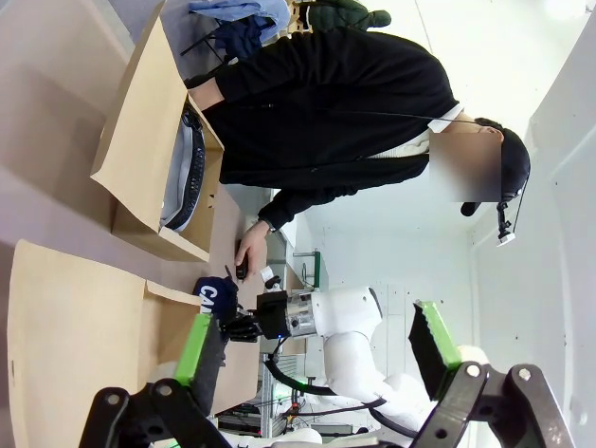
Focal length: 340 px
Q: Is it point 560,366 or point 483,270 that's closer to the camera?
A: Point 560,366
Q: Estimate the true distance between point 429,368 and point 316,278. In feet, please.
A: 7.4ft
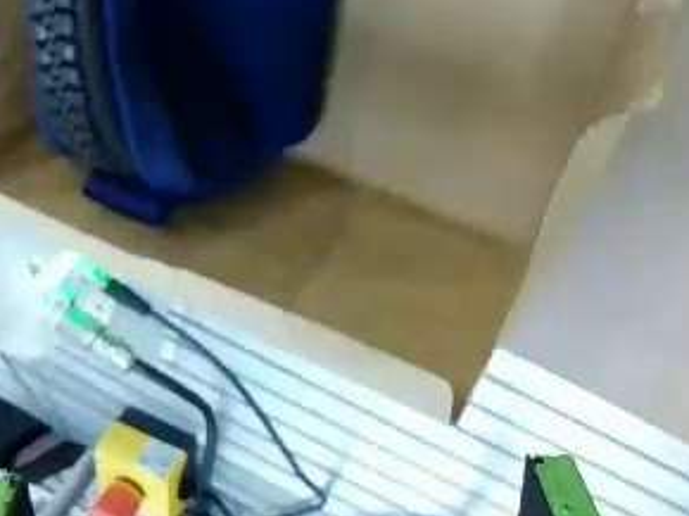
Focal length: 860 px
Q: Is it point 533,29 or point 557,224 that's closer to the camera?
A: Point 557,224
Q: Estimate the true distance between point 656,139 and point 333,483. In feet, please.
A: 1.6ft
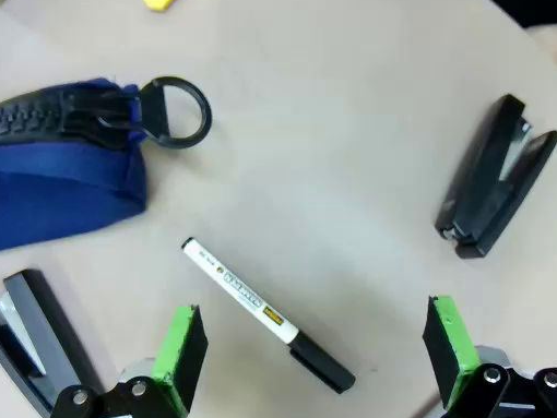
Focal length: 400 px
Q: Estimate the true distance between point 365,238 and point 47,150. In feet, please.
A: 0.6ft
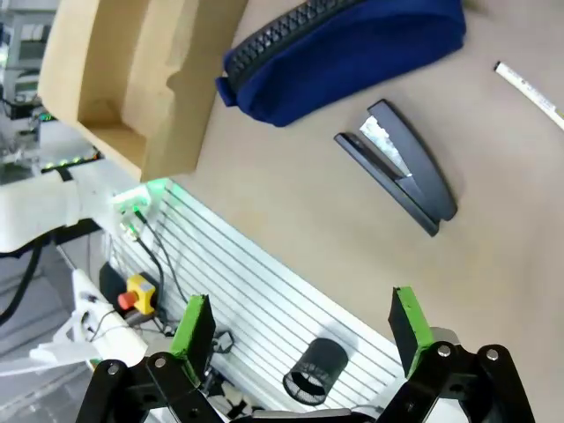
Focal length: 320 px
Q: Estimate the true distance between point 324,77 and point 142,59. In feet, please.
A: 1.1ft
